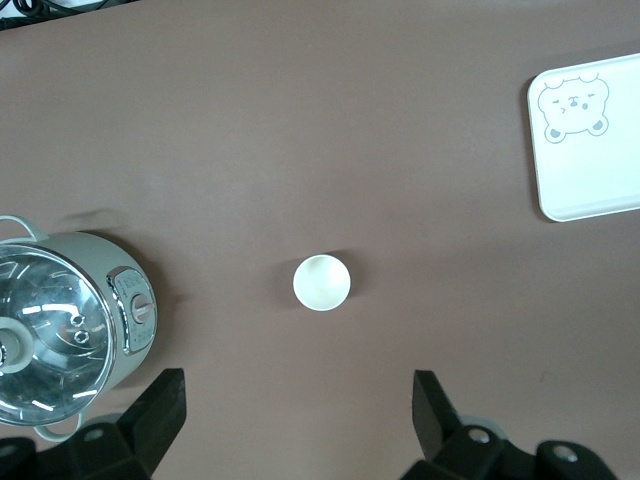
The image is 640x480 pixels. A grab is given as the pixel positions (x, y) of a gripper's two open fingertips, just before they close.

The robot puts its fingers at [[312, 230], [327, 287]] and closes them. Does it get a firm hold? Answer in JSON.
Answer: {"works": false, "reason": "finger_hits_object"}

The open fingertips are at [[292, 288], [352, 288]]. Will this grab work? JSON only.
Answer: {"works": true}

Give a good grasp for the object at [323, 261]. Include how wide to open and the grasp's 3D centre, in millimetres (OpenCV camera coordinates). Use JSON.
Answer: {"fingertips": [[292, 272], [352, 281]], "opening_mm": 90, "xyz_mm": [-1, 49, 577]}

